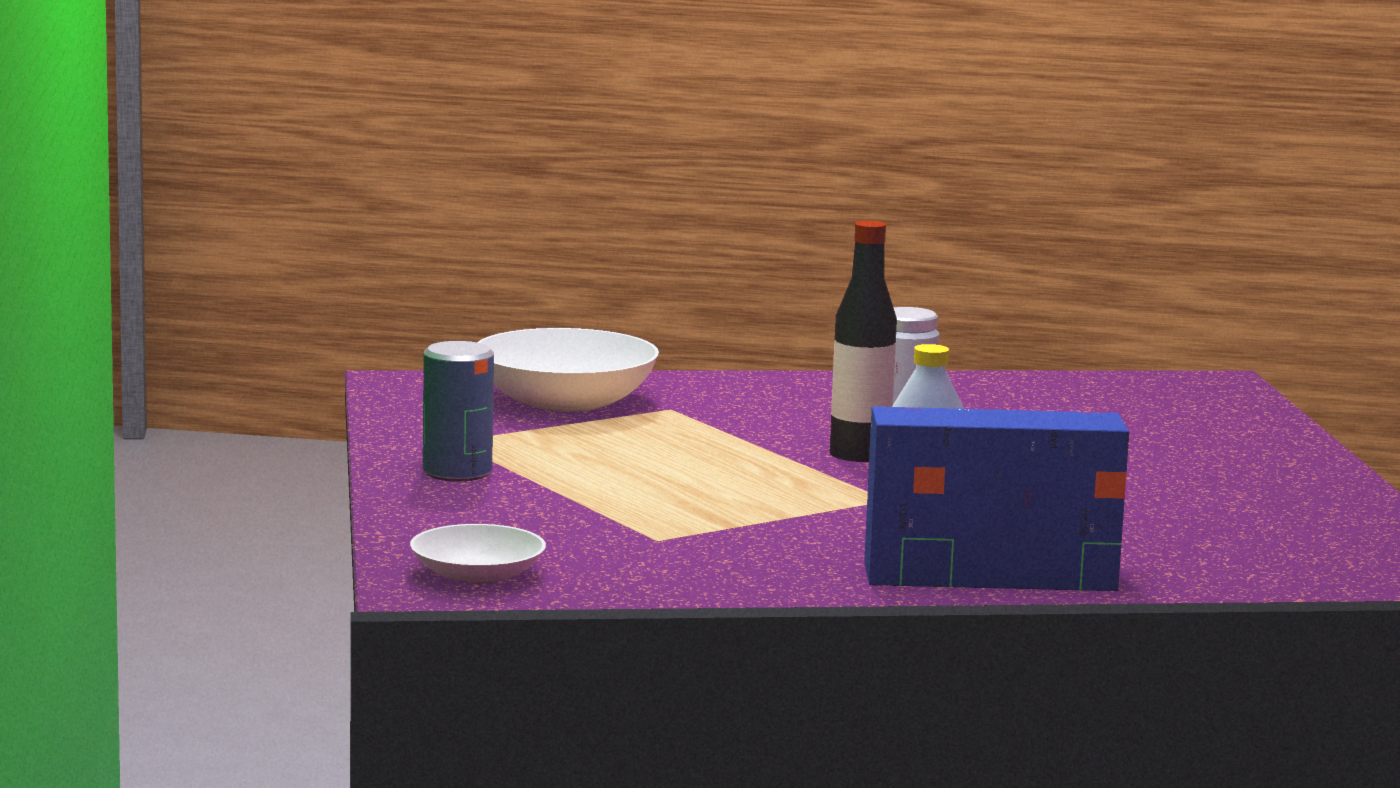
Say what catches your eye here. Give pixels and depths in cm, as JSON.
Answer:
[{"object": "bowl", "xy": [569, 354], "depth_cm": 319.9}, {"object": "bottle", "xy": [862, 347], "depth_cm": 291.4}]

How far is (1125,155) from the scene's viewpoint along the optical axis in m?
5.70

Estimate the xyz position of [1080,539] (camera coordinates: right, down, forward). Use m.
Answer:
(0.324, 0.124, 2.566)

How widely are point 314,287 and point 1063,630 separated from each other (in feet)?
13.35

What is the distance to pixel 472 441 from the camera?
282.5 centimetres

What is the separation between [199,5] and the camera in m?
5.88

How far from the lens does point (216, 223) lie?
598.2 cm

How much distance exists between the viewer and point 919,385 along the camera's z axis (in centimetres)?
263.9

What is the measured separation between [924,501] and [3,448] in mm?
829

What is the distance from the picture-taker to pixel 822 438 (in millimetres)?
3022

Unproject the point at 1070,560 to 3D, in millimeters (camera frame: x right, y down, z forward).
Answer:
(316, 142, 2571)

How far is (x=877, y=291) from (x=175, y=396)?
11.166ft

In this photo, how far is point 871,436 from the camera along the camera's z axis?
8.494ft

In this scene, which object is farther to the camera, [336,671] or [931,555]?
[336,671]

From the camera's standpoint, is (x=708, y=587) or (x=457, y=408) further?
(x=457, y=408)

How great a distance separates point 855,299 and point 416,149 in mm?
3080

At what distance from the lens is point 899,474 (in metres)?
2.55

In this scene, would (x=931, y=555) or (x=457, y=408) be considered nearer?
(x=931, y=555)
